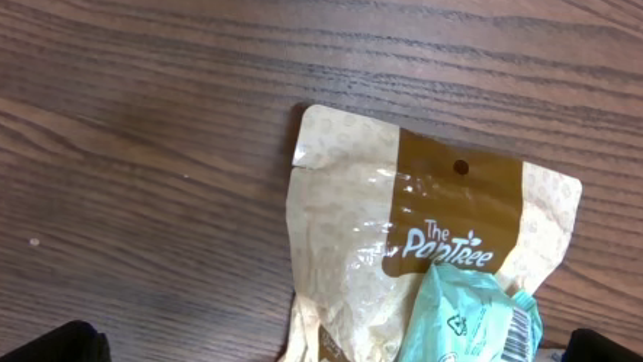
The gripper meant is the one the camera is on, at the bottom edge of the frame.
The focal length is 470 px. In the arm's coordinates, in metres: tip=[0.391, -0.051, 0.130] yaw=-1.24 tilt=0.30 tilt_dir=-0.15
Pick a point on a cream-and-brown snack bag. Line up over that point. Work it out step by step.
Cream-and-brown snack bag: pixel (405, 201)
Where the gripper would land: (292, 216)
Gap right in the picture ≈ 0.047 m
Gap up in the picture ≈ 0.006 m
Picture right, in the arm's axes = (cos(yaw), sin(yaw)) = (cos(-1.24), sin(-1.24)) = (0.325, -0.946)
Picture up, in the arm's axes = (-sin(yaw), cos(yaw)) = (0.946, 0.325)
Move = gap right × picture right + gap up × picture up = 0.047 × (0.325, -0.946) + 0.006 × (0.946, 0.325) = (0.021, -0.043) m
Target = tip + move = (0.391, -0.051) + (0.021, -0.043) = (0.412, -0.094) m
Distance to move = √(0.021² + (-0.043)²) = 0.048 m
Lined up to begin with (within 0.02 m)? 0.048 ≥ 0.02, so no
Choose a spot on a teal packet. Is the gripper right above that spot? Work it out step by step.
Teal packet: pixel (472, 336)
Where the gripper would land: (292, 216)
Gap right in the picture ≈ 0.075 m
Gap up in the picture ≈ -0.051 m
Picture right, in the arm's axes = (cos(yaw), sin(yaw)) = (cos(-1.24), sin(-1.24)) = (0.325, -0.946)
Picture up, in the arm's axes = (-sin(yaw), cos(yaw)) = (0.946, 0.325)
Move = gap right × picture right + gap up × picture up = 0.075 × (0.325, -0.946) + (-0.051) × (0.946, 0.325) = (-0.024, -0.088) m
Target = tip + move = (0.391, -0.051) + (-0.024, -0.088) = (0.367, -0.139) m
Distance to move = √((-0.024)² + (-0.088)²) = 0.091 m
Lined up (within 0.02 m)? 0.091 ≥ 0.02, so no
